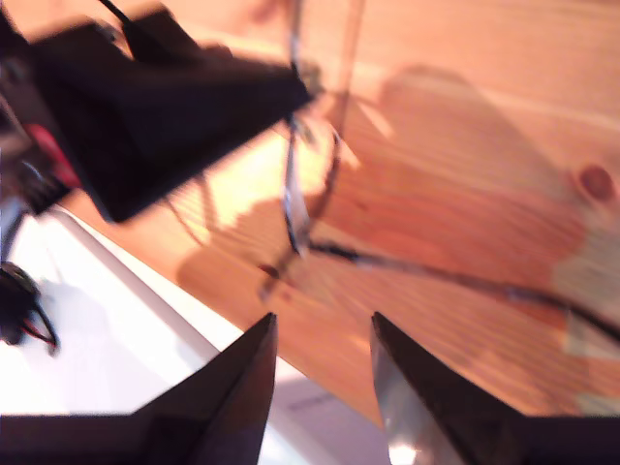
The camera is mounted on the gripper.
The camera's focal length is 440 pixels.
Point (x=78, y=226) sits 40 centimeters from the camera.
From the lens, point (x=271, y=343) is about 12 centimeters away.
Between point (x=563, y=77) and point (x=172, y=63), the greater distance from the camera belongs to point (x=563, y=77).
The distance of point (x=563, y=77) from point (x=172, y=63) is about 17 centimeters.
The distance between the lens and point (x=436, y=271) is 22 centimeters.
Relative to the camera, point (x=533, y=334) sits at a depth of 20 centimeters.
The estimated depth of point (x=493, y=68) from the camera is 22 centimeters.
